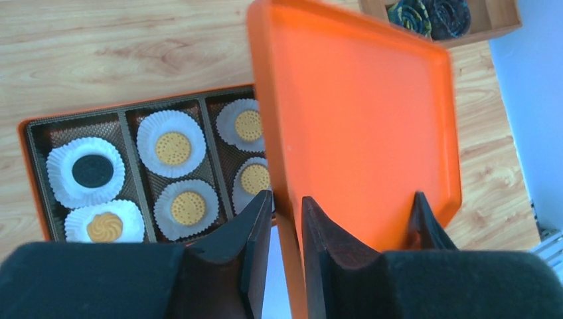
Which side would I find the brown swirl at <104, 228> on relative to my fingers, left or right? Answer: I'd say left.
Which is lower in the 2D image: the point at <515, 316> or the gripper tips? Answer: In the 2D image, the point at <515, 316> appears lower than the gripper tips.
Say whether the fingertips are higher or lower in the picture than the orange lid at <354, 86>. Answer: The fingertips are lower in the picture.
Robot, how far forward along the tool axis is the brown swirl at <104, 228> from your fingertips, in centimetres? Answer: 9.0 centimetres ahead.
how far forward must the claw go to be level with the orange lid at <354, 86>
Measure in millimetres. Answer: Looks like 104 millimetres.
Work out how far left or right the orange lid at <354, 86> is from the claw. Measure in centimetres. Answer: About 5.1 centimetres right.
